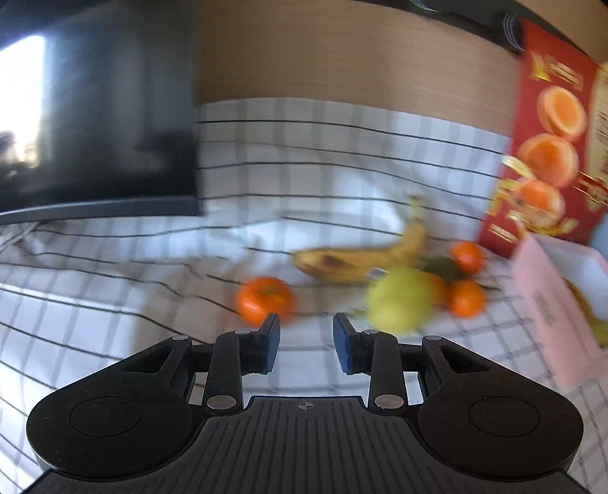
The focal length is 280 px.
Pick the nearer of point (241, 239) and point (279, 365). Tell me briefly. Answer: Point (279, 365), it seems.
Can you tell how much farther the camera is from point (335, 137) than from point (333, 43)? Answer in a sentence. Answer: It's 2.7 inches farther away.
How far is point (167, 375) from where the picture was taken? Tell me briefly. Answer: Looks like 2.7 inches.
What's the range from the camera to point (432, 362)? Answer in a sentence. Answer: Point (432, 362) sits about 3.0 inches away.
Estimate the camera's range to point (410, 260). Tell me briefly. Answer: Around 11.3 inches.
